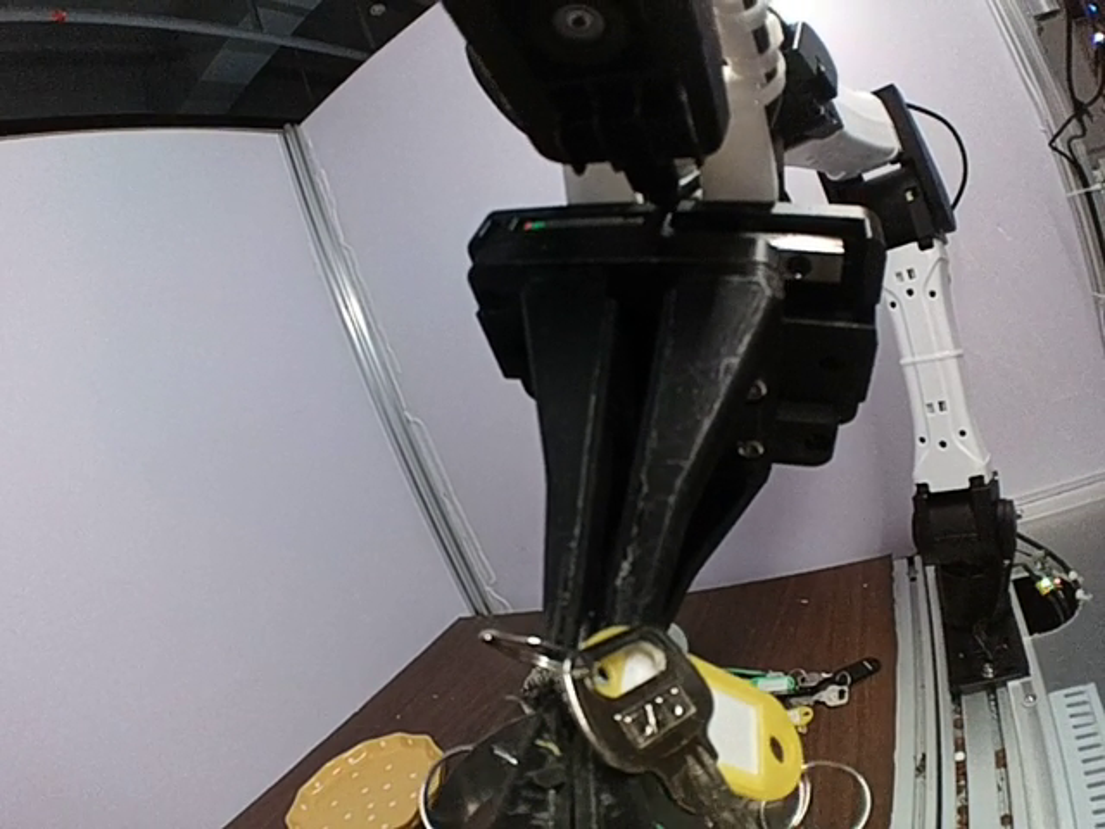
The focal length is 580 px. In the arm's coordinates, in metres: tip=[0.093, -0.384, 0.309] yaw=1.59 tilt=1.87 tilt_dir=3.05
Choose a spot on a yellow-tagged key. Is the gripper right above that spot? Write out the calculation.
Yellow-tagged key: at (753, 734)
Spot straight below the gripper: (574, 728)
Offset right in the picture: about 0.029 m
Offset up in the picture: about -0.010 m
Picture right, in the arm's axes = (cos(yaw), sin(yaw)) = (cos(1.59), sin(1.59)) = (-0.019, 1.000)
Picture up, in the arm's axes = (-sin(yaw), cos(yaw)) = (-1.000, -0.019)
Move = offset right * picture right + offset up * picture up = 0.029 * (-0.019, 1.000) + (-0.010) * (-1.000, -0.019) = (0.009, 0.029) m
Goal = tip + move = (0.093, -0.384) + (0.009, 0.029) = (0.102, -0.355) m
Length of the move = sqrt(0.009^2 + 0.029^2) = 0.030 m
Lined up (within 0.02 m)? 0.030 >= 0.02, so no
